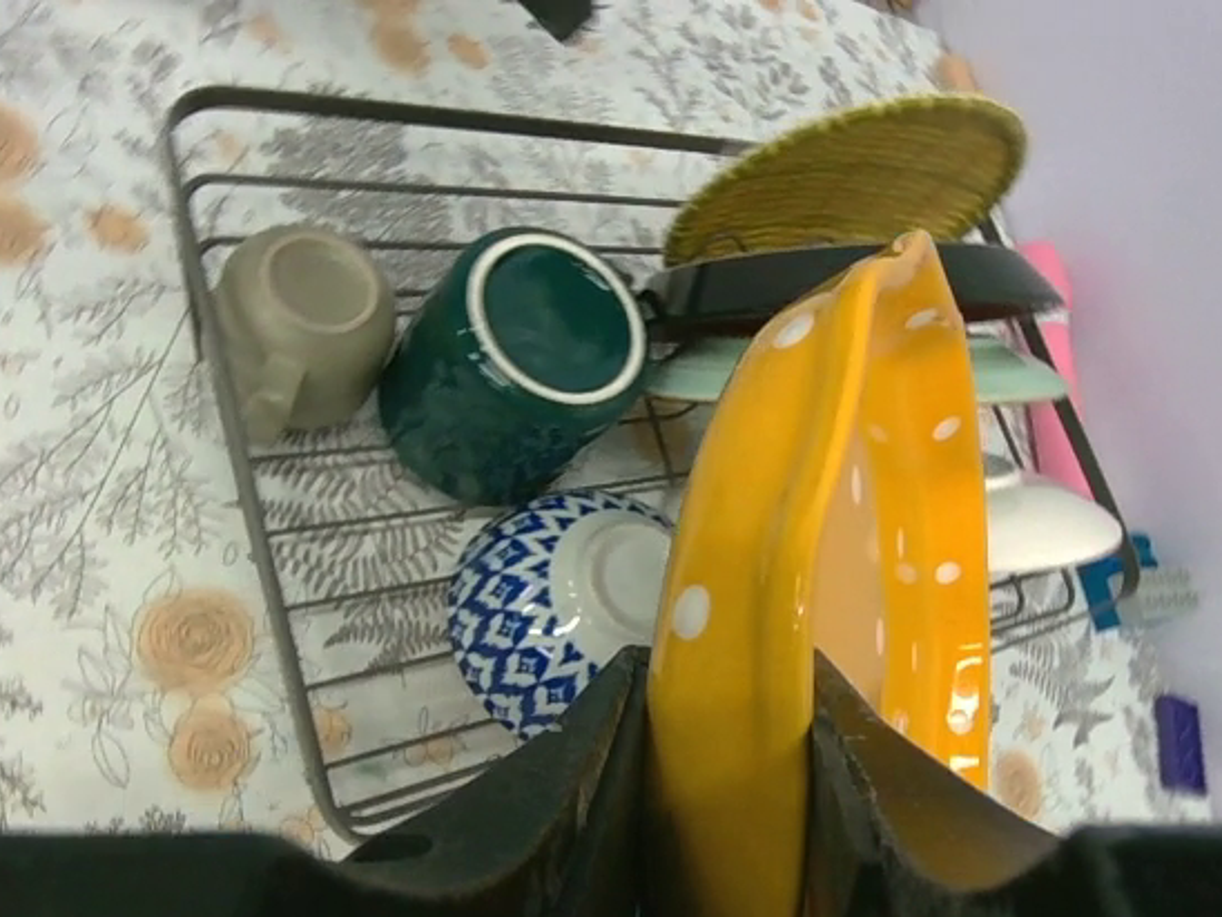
> Measuring x from the photo's centre, increasing to the right, is the yellow dotted plate at [902, 166]'s horizontal error negative or positive?
[A] positive [B] negative
[A]
> Is the yellow dotted plate at [902, 166] closer to the image's right edge than to its left edge?
[A] yes [B] no
[A]
> If this photo were placed immediately to the right of another photo, would the rack at [418, 177] be closer to the join than to this photo's outer edge?
[A] yes [B] no
[A]
